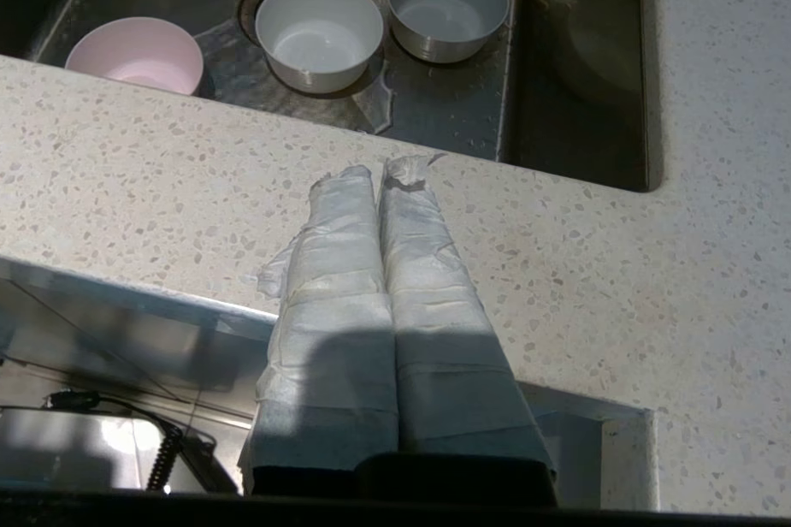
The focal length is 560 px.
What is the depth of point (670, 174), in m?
0.254
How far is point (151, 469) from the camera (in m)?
0.717
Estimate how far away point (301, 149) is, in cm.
25.1
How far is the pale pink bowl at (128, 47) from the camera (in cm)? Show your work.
Actual size ≈ 11.0 cm
Endpoints: (82, 37), (203, 63)
Apparent size = √((203 − 82)² + (63 − 37)²) = 124 px
Depth = focal length × actual size / apparent size = 560 × 11.0 / 124 = 49.7 cm
